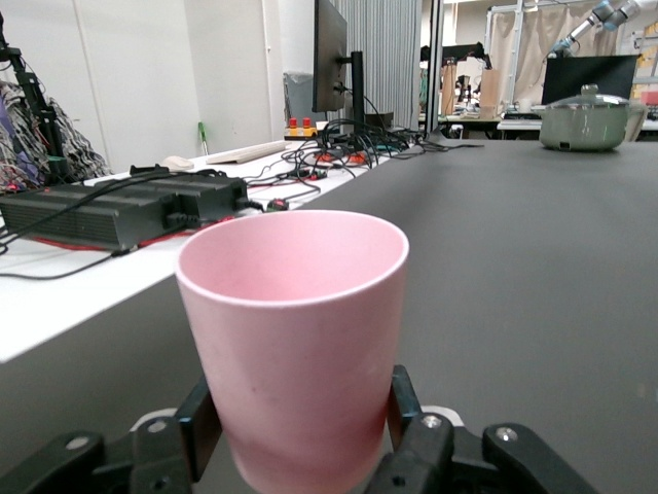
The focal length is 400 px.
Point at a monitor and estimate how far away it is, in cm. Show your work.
Location: (611, 72)
Endpoints: (545, 81), (632, 77)
Span in the image = √((632 − 545)² + (81 − 77)²) = 87 px
Real span ≈ 59.5 cm
Distance from the camera = focal length × real span ÷ span in the image = 400 × 59.5 ÷ 87 = 273.6 cm
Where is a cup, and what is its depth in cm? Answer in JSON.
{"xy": [300, 354], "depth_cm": 9.4}
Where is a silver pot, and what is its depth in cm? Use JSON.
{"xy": [586, 122], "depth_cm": 121.0}
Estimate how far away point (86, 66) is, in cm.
205.0
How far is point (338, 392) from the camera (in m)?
0.105
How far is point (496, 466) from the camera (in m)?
0.101
